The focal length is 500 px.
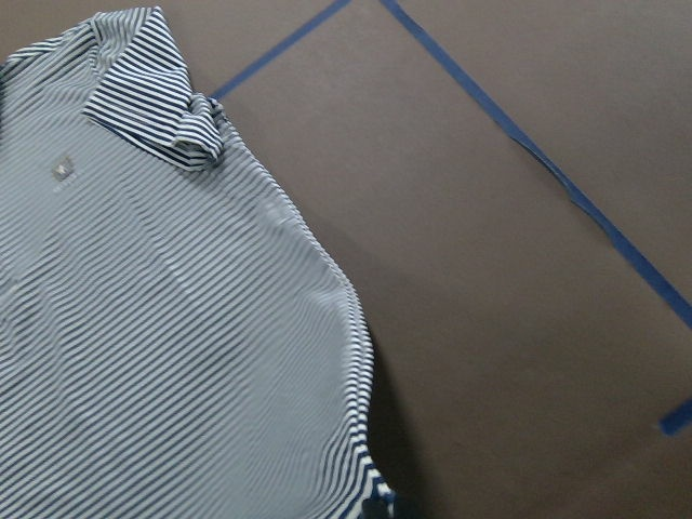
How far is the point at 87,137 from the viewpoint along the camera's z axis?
0.452m

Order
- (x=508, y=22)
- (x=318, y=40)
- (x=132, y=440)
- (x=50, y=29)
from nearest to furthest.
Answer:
(x=132, y=440) < (x=508, y=22) < (x=318, y=40) < (x=50, y=29)

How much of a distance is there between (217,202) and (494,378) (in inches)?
9.68

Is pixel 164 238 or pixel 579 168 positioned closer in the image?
pixel 579 168

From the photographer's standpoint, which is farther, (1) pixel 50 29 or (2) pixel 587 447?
(1) pixel 50 29

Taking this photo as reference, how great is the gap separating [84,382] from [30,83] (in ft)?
1.004

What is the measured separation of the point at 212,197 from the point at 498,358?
0.249 m

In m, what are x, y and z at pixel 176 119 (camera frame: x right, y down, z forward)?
(-0.141, -0.114, 0.412)

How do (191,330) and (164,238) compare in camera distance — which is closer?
(191,330)

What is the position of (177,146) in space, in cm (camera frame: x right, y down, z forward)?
(-13.8, -9.1, 40.7)

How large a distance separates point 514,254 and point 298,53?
0.250 metres

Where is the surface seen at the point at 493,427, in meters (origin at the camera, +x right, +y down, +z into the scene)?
(0.093, 0.109, 0.319)

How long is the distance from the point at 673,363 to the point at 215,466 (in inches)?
11.79

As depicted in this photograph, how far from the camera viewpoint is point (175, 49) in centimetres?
44.4

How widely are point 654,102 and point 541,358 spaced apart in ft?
0.651

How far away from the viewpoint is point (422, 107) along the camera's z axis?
1.283ft

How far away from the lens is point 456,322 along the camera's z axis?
1.123 feet

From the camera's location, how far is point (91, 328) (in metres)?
0.389

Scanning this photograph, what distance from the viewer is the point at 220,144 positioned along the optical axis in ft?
1.330

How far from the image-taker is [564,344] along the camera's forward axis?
323 mm

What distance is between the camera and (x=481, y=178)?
36.5 centimetres

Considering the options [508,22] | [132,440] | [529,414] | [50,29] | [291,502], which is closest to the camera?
[291,502]

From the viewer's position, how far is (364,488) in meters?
0.196
